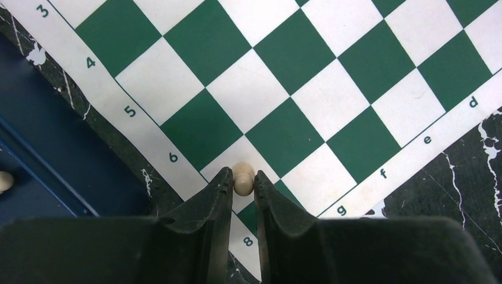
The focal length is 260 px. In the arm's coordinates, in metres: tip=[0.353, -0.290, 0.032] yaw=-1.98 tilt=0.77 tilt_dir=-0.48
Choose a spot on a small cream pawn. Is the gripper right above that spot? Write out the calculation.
Small cream pawn: at (243, 171)
Spot straight below the gripper: (242, 174)
Error right in the image ≈ 0.000 m
Error up in the image ≈ 0.002 m
Image right, in the arm's axes = (cos(yaw), sin(yaw)) = (cos(-1.98), sin(-1.98)) = (-0.398, -0.917)
Image up, in the arm's axes = (-sin(yaw), cos(yaw)) = (0.917, -0.398)
Move = error right * image right + error up * image up = 0.000 * (-0.398, -0.917) + 0.002 * (0.917, -0.398) = (0.002, -0.001) m
Target = tip + move = (0.353, -0.290) + (0.002, -0.001) = (0.355, -0.291) m
Length of the move = sqrt(0.002^2 + (-0.001)^2) = 0.002 m
Lined up (within 0.02 m)? 0.002 < 0.02, so yes
